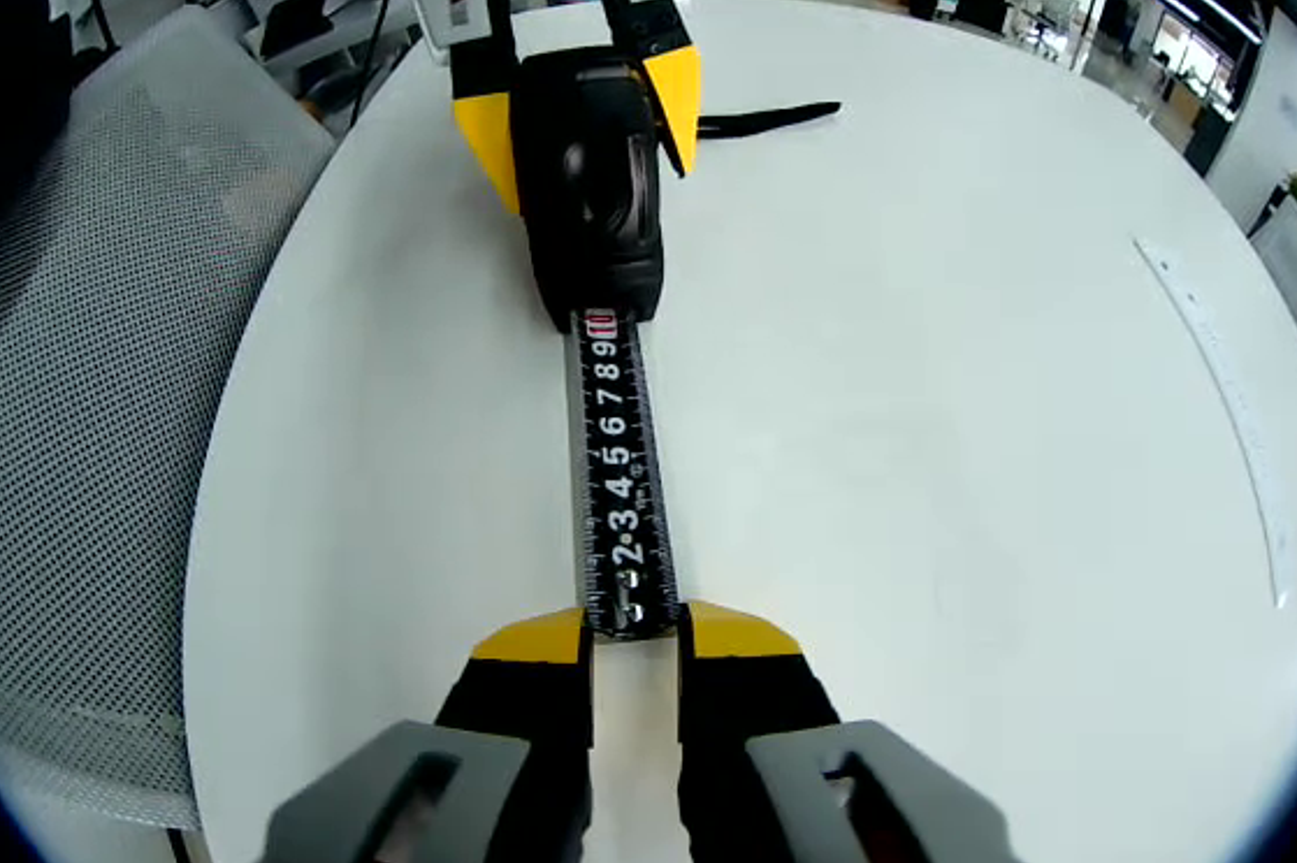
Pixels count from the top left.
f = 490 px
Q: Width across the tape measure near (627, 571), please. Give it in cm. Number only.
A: 2
